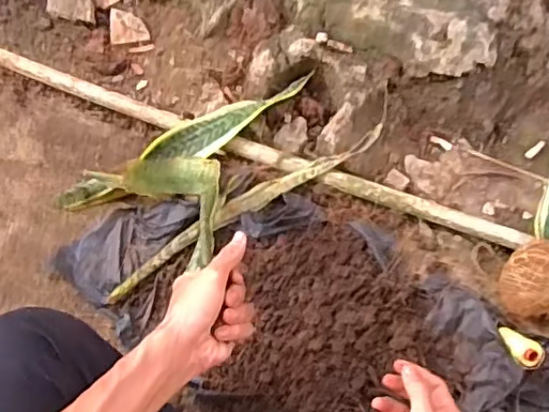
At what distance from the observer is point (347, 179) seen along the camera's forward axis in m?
0.77

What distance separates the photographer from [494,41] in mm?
794

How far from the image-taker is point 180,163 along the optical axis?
75.6 centimetres

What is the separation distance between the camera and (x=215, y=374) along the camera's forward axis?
0.65 metres

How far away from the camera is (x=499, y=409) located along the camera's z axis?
67.9 centimetres

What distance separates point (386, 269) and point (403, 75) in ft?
0.79

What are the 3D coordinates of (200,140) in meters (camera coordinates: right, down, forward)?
(-0.096, -0.078, 0.765)

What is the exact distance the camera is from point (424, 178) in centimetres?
78.9

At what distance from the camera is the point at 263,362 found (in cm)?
66.2

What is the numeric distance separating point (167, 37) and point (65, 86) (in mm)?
148

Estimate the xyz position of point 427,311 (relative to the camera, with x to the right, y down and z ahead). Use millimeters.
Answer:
(170, 124, 716)

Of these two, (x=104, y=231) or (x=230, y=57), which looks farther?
(x=230, y=57)

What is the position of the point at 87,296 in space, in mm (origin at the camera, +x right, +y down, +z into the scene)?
(-220, 106, 679)

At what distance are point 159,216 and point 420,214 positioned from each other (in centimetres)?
31.1

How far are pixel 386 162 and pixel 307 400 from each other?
309 mm

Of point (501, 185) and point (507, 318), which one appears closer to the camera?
point (507, 318)

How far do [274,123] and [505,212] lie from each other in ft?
0.98

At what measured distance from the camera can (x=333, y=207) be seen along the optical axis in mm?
763

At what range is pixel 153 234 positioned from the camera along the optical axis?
2.352 ft

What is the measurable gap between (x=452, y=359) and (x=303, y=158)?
0.955 feet
